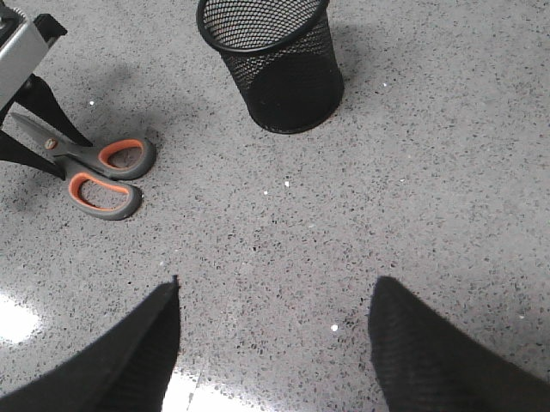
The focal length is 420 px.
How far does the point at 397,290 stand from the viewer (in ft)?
0.338

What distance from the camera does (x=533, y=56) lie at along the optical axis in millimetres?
311

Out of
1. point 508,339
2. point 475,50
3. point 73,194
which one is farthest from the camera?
point 73,194

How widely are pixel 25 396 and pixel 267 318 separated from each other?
22.2 cm

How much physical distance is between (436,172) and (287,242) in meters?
0.114

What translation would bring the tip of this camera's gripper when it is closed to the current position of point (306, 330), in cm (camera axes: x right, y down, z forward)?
(1.7, 5.3, 15.3)

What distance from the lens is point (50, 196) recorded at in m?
0.376

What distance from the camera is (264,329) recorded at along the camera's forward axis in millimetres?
277

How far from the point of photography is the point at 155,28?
43.6 centimetres

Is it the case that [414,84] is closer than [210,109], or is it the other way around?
[414,84]

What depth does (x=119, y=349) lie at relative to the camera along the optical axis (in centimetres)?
7.9

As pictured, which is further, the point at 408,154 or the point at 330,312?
the point at 408,154

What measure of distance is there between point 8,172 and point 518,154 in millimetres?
433

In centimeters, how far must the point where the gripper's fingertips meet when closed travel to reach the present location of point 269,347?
16.7

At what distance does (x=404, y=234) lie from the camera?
280mm

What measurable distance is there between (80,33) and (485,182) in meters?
0.434

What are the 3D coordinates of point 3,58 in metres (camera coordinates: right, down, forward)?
(-0.158, -0.080, 0.243)

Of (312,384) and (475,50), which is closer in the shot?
(312,384)

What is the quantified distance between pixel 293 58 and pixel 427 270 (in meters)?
0.159

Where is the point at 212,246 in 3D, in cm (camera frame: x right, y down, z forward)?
(-4.9, 3.7, 31.3)

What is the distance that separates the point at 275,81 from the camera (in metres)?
0.287

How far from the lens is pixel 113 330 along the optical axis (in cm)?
8.7

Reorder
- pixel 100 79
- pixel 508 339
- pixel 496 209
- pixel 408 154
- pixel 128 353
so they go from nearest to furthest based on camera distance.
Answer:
pixel 128 353
pixel 508 339
pixel 496 209
pixel 408 154
pixel 100 79

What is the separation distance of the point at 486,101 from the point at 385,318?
25.8 cm

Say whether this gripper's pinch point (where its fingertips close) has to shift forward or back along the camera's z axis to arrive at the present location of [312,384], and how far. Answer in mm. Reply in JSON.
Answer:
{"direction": "forward", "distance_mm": 139}

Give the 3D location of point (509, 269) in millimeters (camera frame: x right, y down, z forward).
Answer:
(138, 43, 255)

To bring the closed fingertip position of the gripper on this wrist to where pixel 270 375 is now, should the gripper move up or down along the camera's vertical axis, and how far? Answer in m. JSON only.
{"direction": "down", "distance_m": 0.080}
